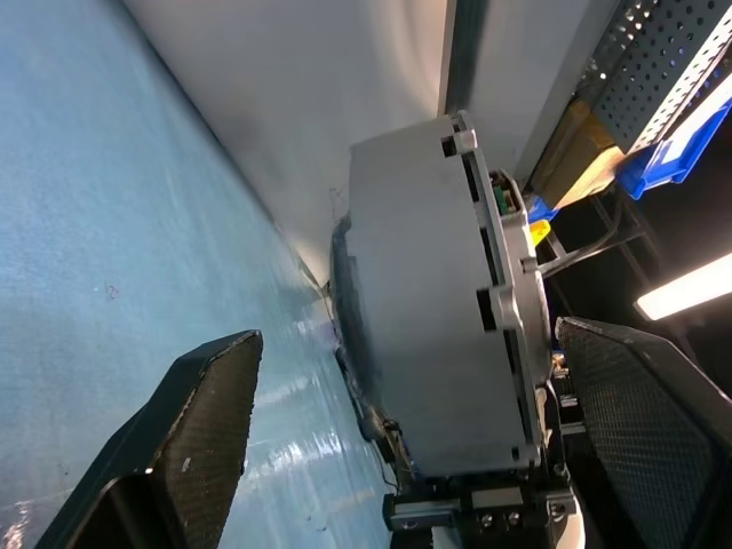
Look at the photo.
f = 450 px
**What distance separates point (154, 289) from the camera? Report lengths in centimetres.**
27.1 centimetres

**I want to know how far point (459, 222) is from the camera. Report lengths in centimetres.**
9.2 centimetres

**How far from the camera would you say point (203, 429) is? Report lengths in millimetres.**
72 millimetres

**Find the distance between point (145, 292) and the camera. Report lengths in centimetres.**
25.8 centimetres

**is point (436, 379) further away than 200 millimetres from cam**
No

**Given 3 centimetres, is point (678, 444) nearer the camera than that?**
No

